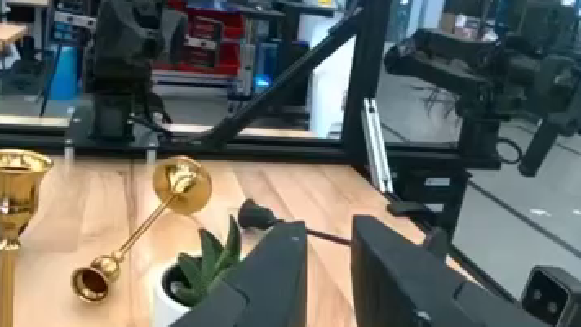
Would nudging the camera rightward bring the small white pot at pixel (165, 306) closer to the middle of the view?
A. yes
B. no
B
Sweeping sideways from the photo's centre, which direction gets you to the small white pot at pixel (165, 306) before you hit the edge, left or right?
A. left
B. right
A
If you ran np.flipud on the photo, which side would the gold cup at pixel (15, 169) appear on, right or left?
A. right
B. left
B
